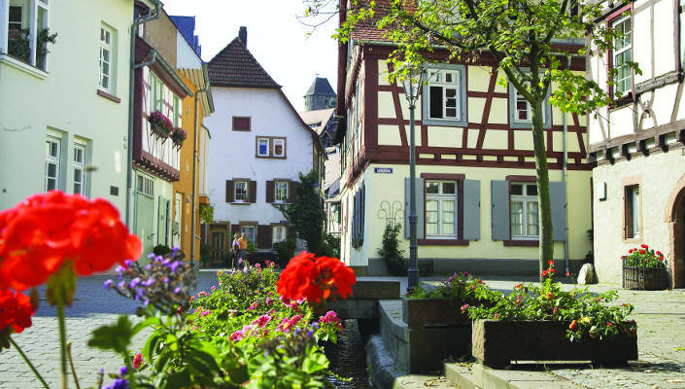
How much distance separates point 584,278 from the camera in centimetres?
1587

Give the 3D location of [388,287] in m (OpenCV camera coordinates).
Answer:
(0.64, 1.30, 10.07)

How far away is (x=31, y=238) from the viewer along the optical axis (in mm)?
1405

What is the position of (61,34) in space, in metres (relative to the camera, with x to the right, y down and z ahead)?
(-5.82, -3.31, 14.85)

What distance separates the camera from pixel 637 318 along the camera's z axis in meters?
8.33

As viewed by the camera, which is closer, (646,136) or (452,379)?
(452,379)

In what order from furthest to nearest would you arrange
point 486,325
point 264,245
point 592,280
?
point 264,245
point 592,280
point 486,325

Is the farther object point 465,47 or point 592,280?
point 592,280

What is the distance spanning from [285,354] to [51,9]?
14.2 m

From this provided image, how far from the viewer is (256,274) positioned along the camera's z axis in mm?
8211

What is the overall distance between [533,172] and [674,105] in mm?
7313

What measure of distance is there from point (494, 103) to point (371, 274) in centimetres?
579

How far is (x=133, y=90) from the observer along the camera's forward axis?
18.1 metres

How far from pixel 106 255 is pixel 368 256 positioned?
1769 cm

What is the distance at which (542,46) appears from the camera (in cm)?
950

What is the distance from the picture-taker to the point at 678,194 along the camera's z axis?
12438 millimetres

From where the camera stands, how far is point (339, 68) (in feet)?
94.5

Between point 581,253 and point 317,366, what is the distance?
1863 centimetres

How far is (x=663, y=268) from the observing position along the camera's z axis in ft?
41.9

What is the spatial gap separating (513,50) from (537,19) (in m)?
0.52

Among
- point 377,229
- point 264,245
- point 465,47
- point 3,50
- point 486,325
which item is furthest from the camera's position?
point 264,245

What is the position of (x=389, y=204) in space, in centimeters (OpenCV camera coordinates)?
(124, 27, 1902)

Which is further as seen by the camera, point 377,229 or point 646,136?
point 377,229
